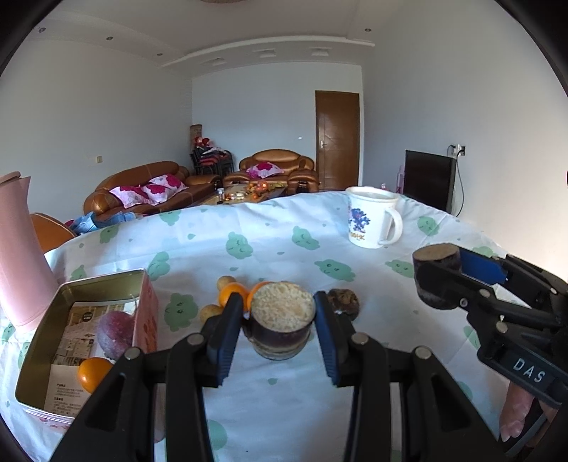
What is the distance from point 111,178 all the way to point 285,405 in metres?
2.98

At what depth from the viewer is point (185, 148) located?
3799mm

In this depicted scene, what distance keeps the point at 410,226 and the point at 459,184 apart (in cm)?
119.8

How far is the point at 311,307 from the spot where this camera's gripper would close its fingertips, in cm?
2.7

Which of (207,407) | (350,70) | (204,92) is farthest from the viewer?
(204,92)

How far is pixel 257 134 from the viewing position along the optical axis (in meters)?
3.94

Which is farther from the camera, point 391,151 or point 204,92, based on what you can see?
point 204,92

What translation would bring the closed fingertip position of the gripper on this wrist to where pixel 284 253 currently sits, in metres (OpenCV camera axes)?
(0.012, -0.018, 0.229)

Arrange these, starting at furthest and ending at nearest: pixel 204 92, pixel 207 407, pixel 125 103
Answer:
pixel 204 92 → pixel 125 103 → pixel 207 407

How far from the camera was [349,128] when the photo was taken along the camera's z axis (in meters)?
3.71

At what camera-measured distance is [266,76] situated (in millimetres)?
3421

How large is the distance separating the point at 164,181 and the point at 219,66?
112.31 inches

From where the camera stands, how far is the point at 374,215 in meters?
0.34

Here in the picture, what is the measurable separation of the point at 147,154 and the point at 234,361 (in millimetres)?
3642

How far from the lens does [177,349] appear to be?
0.226 feet

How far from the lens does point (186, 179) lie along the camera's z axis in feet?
10.79

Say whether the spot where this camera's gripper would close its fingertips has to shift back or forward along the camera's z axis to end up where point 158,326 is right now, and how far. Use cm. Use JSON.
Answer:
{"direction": "forward", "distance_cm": 7.8}

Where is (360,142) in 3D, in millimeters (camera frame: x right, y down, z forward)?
(1656, -2024, 3798)

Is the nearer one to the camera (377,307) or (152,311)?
(152,311)

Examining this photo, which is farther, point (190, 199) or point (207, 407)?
point (190, 199)

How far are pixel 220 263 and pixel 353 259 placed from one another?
21.2 cm

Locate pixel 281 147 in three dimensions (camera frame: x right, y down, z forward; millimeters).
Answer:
(79, -1893, 3997)

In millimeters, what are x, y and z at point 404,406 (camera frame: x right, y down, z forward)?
(45, 58, 50)

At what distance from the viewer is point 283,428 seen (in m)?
0.12

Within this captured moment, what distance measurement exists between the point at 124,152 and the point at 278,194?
7.651 ft

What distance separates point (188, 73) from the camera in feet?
10.72

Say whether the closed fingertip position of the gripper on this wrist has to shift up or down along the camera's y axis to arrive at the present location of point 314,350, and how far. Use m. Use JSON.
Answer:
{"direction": "down", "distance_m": 0.067}
